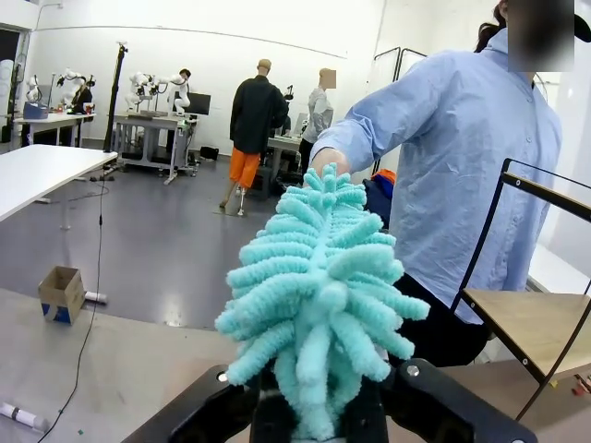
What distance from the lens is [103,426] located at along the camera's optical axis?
1002mm

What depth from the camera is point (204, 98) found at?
4332 mm

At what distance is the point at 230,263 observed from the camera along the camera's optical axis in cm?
251.7

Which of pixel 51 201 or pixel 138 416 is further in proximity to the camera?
pixel 51 201

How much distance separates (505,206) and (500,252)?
0.102 metres

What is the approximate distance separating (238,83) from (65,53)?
11.346ft

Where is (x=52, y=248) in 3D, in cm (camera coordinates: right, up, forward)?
(-183.1, -16.6, 204.3)

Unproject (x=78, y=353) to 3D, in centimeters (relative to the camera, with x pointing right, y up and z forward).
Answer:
(-105.9, -61.7, 131.0)

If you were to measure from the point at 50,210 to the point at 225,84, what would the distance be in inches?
140.24

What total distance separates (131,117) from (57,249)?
7.062 ft

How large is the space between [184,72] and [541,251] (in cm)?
465.1

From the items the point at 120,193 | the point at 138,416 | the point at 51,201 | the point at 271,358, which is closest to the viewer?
the point at 271,358

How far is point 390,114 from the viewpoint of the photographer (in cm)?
55.3

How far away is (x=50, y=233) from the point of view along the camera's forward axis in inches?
88.09

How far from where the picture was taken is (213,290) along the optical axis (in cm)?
213.7

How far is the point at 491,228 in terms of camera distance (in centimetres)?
59.8

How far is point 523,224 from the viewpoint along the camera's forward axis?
61.2 cm

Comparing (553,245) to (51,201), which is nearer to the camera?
(553,245)

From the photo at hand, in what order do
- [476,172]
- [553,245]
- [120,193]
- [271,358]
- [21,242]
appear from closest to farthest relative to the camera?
[271,358] → [476,172] → [553,245] → [21,242] → [120,193]

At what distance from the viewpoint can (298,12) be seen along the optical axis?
15.465 ft

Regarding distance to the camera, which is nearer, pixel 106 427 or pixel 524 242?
pixel 524 242

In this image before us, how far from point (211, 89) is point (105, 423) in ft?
17.002

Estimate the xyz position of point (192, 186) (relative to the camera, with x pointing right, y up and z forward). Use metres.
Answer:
(-1.295, 0.499, 4.045)
